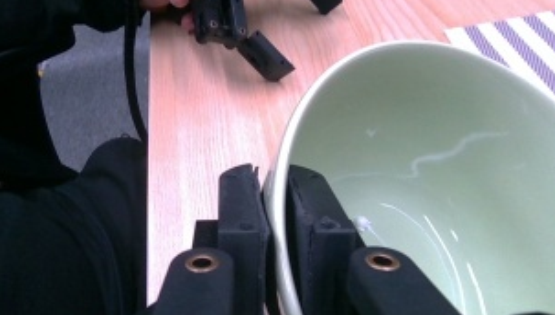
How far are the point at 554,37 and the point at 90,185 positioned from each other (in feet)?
1.288

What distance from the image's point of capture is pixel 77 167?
1172 millimetres

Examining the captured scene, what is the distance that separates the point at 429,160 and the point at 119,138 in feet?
1.030

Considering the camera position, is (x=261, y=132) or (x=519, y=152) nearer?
(x=519, y=152)

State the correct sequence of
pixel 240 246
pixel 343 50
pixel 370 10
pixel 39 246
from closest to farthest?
pixel 240 246 < pixel 39 246 < pixel 343 50 < pixel 370 10

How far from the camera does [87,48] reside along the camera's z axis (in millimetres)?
1562

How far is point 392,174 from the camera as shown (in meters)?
0.164

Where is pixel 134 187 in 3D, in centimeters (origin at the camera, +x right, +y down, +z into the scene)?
(-12.5, 2.6, 33.5)

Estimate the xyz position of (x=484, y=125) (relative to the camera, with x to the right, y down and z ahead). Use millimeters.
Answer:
(68, -10, 140)

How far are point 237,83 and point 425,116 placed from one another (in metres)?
0.194

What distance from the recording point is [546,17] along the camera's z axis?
332mm

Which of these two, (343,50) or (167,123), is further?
(343,50)

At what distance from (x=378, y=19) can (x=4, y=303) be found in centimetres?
34.2

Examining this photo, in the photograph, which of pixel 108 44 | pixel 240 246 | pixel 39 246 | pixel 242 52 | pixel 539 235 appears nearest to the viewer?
pixel 240 246

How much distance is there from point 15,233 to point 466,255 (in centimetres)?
26.0

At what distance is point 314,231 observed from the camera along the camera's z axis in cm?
7.3

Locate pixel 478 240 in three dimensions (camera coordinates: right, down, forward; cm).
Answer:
(7.4, 3.1, 15.4)

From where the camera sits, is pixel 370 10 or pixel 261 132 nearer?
pixel 261 132

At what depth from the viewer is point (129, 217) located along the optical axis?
319 millimetres

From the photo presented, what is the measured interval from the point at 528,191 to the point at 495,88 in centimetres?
3.6

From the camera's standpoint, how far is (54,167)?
0.393 m

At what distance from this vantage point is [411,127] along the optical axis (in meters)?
0.151

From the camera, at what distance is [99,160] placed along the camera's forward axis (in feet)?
1.199
